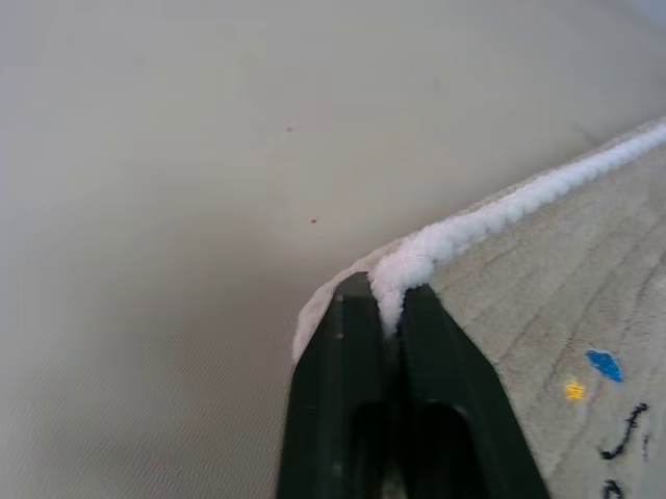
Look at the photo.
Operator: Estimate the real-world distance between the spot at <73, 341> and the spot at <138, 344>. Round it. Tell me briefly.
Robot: 2 cm
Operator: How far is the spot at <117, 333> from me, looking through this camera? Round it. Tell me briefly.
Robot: Around 12 cm.
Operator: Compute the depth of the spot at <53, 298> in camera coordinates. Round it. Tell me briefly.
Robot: About 12 cm from the camera.
